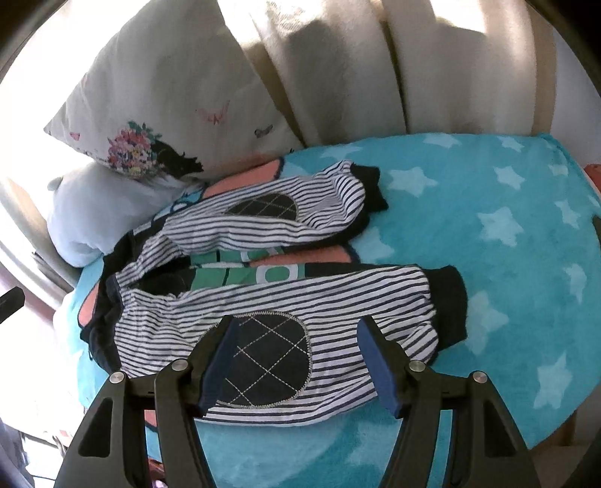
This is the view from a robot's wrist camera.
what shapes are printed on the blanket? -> light-coloured stars
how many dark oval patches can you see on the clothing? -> there are two dark oval patches.
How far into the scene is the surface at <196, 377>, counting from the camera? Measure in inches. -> 2.7 inches
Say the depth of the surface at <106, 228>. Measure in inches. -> 12.7 inches
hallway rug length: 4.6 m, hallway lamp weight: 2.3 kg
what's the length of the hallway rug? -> 4.6 m
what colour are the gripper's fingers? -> black or dark grey
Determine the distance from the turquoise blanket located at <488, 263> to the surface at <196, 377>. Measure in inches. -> 8.6 inches
